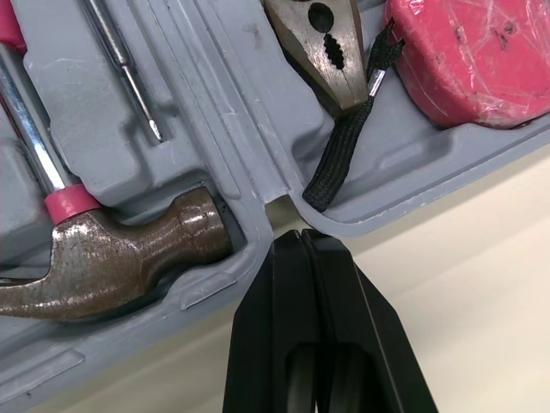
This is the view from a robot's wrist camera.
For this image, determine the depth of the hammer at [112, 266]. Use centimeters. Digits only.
8.5
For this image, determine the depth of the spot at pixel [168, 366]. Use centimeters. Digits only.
10.6
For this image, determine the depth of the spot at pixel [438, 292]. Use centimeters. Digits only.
11.6
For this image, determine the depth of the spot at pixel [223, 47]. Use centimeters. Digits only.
9.1
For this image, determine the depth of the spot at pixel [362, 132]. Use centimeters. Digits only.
11.0
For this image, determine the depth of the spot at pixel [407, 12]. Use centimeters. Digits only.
9.8
